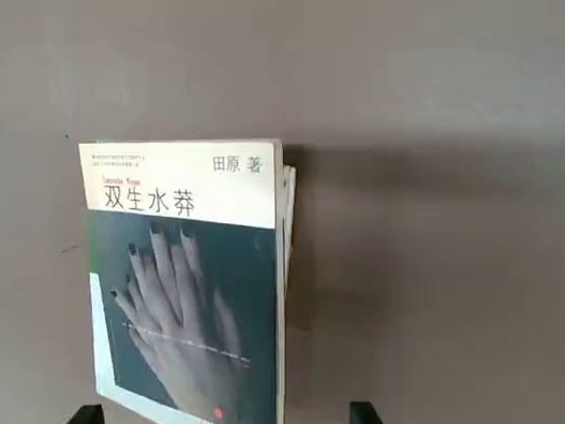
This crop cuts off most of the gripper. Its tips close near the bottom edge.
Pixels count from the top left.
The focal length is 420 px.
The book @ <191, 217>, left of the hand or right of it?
The answer is left.
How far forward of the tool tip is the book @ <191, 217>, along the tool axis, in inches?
Estimated 5.2 inches.
